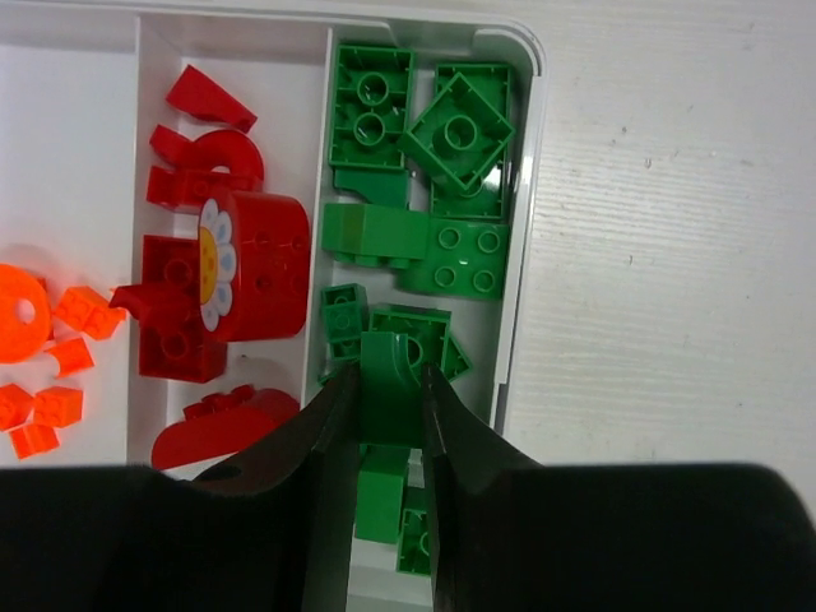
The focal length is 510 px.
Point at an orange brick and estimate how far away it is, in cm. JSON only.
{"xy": [58, 404], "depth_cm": 24.5}
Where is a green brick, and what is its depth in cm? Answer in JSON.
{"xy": [466, 262], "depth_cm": 21.1}
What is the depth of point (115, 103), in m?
0.24
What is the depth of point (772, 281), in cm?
23.0
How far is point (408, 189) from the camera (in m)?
0.21
